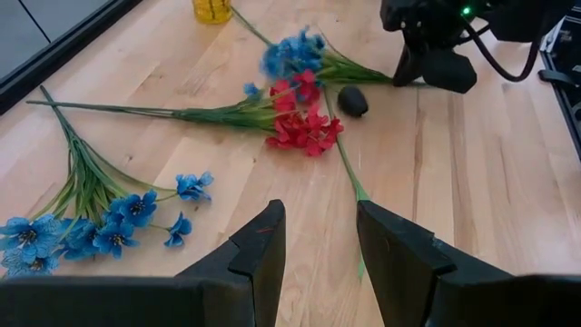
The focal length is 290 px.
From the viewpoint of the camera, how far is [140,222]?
259 mm

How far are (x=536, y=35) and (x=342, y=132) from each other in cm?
21.7

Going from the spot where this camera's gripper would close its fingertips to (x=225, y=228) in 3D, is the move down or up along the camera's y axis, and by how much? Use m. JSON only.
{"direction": "down", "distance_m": 0.044}

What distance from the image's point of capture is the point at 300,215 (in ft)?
1.026

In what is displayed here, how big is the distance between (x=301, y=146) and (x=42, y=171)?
0.928 feet

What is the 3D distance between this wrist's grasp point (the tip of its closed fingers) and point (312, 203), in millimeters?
215

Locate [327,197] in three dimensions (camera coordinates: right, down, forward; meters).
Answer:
(0.038, 0.035, 0.329)

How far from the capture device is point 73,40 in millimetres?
410

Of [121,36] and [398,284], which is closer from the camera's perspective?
[398,284]

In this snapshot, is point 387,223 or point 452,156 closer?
point 387,223

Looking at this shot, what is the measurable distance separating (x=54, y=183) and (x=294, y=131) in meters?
0.261

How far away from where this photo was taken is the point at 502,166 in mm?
383

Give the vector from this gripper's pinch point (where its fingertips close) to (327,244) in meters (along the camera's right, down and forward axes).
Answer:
(0.024, 0.061, 0.189)

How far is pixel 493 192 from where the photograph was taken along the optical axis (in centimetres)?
35.7

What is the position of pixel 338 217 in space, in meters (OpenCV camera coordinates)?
(0.048, 0.055, 0.316)

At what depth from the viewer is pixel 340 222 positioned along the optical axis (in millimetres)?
313

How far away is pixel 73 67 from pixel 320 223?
0.395 meters

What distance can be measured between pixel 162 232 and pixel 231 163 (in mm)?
104

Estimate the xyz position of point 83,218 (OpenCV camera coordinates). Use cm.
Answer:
(-18.1, 4.5, 25.2)

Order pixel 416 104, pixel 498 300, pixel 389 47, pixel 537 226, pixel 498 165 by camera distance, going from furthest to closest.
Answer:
1. pixel 389 47
2. pixel 416 104
3. pixel 498 165
4. pixel 537 226
5. pixel 498 300

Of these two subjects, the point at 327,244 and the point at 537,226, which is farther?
the point at 537,226

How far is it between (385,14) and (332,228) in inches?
10.70

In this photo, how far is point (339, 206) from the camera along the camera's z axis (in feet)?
1.063

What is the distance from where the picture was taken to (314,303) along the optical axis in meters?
0.265

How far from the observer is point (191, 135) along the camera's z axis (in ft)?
1.169

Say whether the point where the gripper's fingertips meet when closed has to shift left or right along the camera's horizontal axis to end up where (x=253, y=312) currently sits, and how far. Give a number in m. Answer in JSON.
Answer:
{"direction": "left", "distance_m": 0.018}

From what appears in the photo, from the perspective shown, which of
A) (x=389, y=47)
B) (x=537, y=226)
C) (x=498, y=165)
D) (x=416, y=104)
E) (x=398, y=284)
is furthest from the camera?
(x=389, y=47)
